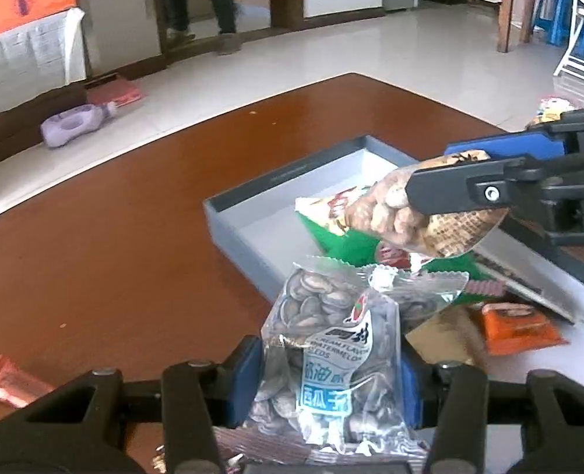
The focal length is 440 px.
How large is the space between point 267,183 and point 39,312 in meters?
0.220

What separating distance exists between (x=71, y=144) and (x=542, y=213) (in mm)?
1771

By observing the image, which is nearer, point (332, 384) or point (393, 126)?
point (332, 384)

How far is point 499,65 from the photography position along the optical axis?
2.299 metres

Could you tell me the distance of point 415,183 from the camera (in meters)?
0.159

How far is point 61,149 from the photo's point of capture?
1.523 meters

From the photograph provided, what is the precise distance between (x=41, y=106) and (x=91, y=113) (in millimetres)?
236

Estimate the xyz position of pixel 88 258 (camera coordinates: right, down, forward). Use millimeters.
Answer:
(-179, 19, 352)

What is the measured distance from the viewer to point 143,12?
196.0 centimetres

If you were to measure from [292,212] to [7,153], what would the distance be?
66.05 inches

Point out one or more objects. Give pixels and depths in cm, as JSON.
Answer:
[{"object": "open box", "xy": [256, 254], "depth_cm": 28.1}, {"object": "peanut packet", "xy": [408, 216], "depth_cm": 17.2}, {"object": "watermelon seed packet", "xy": [335, 347], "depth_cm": 13.8}, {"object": "snack bar", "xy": [14, 385], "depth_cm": 23.8}, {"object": "table", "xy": [93, 260], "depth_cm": 35.0}]

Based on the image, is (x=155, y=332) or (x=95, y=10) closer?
(x=155, y=332)

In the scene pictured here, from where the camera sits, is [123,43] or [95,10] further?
[123,43]

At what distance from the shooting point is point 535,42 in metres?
2.837

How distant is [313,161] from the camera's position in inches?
15.09

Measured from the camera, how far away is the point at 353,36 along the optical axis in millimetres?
2660

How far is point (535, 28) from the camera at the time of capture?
307.6cm

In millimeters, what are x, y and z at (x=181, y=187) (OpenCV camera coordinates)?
(-112, -50, 429)
